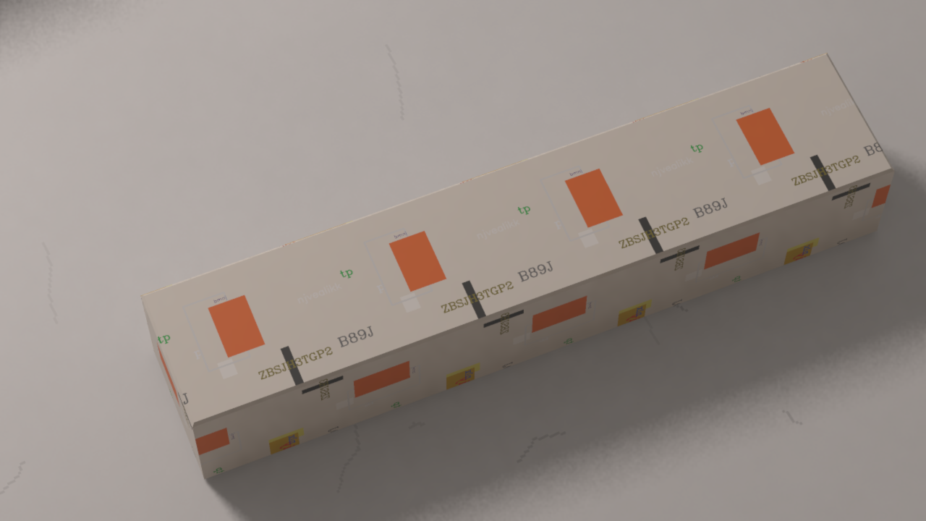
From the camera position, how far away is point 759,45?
0.742 metres

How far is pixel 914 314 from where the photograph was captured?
0.699 m

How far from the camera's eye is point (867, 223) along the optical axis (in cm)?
70.4

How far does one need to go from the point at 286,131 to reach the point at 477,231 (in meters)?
0.084

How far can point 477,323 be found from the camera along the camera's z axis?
2.164ft

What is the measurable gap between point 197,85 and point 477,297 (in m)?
0.126

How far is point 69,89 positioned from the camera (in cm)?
73.5

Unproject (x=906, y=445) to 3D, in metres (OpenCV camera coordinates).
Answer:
(0.121, 0.050, 0.680)

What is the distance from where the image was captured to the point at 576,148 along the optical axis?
68.4 centimetres

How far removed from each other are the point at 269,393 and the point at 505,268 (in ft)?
0.235

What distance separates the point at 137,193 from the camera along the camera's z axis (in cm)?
71.8

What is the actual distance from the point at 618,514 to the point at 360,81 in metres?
0.155

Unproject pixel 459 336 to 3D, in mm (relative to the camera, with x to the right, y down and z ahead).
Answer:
(-1, 20, 662)

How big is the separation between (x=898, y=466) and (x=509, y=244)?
0.121 metres

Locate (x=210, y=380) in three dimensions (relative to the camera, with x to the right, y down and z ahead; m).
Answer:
(-0.066, 0.031, 0.651)

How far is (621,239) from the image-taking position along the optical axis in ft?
2.200

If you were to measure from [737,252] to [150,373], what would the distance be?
165 mm

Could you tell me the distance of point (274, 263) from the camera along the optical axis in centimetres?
66.7
